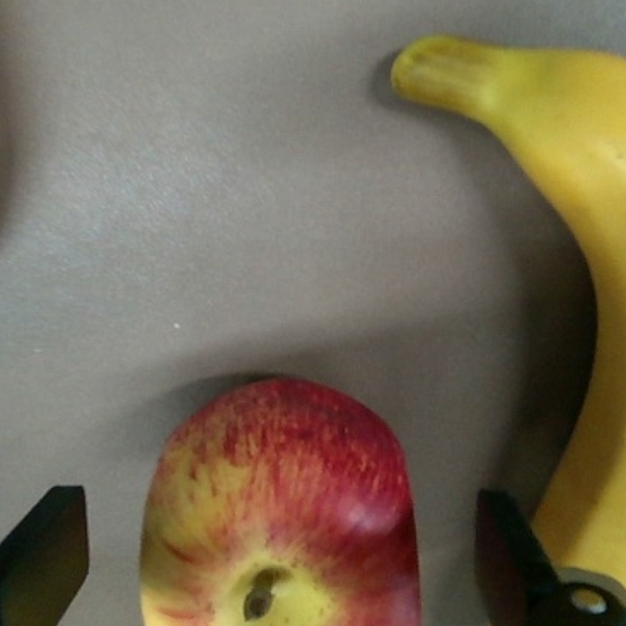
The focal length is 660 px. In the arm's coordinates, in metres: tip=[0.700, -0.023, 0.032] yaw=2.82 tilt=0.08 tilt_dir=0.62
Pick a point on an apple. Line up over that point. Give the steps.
Apple: pixel (280, 562)
Spot straight below the gripper: (281, 525)
Gap right in the image ≈ 0.003 m
Gap up in the image ≈ 0.006 m, ignoring height (the point only appears below the landing spot because of the viewpoint)
Image right, in the arm's axes = (cos(yaw), sin(yaw)) = (cos(2.82), sin(2.82)) = (-0.949, 0.316)
Image up, in the arm's axes = (-sin(yaw), cos(yaw)) = (-0.316, -0.949)
Move = gap right · image right + gap up · image up = 0.003 · (-0.949, 0.316) + 0.006 · (-0.316, -0.949) = (-0.005, -0.005) m
Goal = tip + move = (0.700, -0.023) + (-0.005, -0.005) = (0.695, -0.028) m
Distance to move = √((-0.005)² + (-0.005)²) = 0.007 m
Lined up before the move (within 0.02 m)? 0.007 < 0.02, so yes
